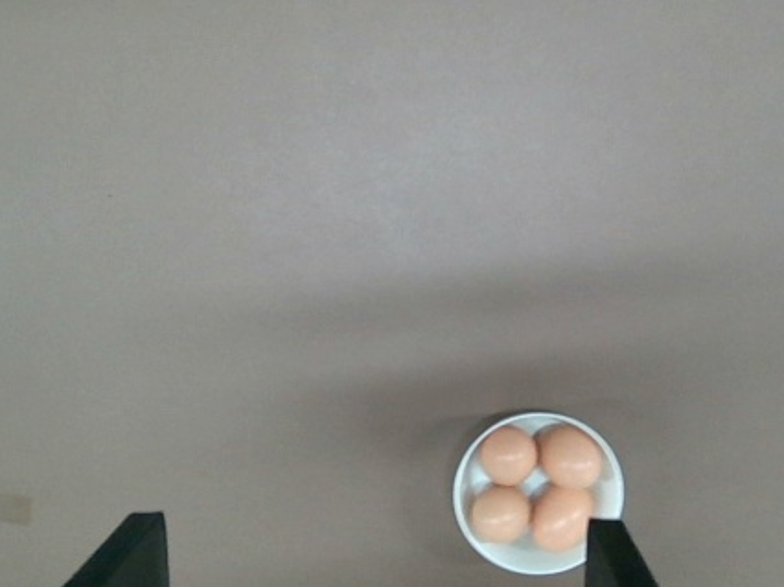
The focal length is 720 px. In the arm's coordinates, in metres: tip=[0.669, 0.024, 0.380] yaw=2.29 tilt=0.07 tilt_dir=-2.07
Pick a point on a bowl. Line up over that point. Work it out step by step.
Bowl: at (521, 556)
Where the gripper would land: (424, 327)
Offset right in the picture ≈ 0.070 m
Offset up in the picture ≈ -0.166 m
Picture right, in the arm's axes = (cos(yaw), sin(yaw)) = (cos(2.29), sin(2.29)) = (-0.659, 0.752)
Picture up, in the arm's axes = (-sin(yaw), cos(yaw)) = (-0.752, -0.659)
Move = offset right * picture right + offset up * picture up = 0.070 * (-0.659, 0.752) + (-0.166) * (-0.752, -0.659) = (0.079, 0.162) m
Goal = tip + move = (0.669, 0.024) + (0.079, 0.162) = (0.748, 0.186) m
Distance to move = sqrt(0.079^2 + 0.162^2) = 0.180 m
Lined up to begin with (within 0.02 m)? 0.180 >= 0.02, so no
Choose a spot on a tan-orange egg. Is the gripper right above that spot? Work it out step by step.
Tan-orange egg: at (562, 510)
Where the gripper would land: (424, 327)
Offset right in the picture ≈ 0.098 m
Offset up in the picture ≈ -0.128 m
Picture right, in the arm's axes = (cos(yaw), sin(yaw)) = (cos(2.29), sin(2.29)) = (-0.659, 0.752)
Picture up, in the arm's axes = (-sin(yaw), cos(yaw)) = (-0.752, -0.659)
Move = offset right * picture right + offset up * picture up = 0.098 * (-0.659, 0.752) + (-0.128) * (-0.752, -0.659) = (0.032, 0.158) m
Goal = tip + move = (0.669, 0.024) + (0.032, 0.158) = (0.701, 0.182) m
Distance to move = sqrt(0.032^2 + 0.158^2) = 0.161 m
Lined up (within 0.02 m)? 0.161 >= 0.02, so no
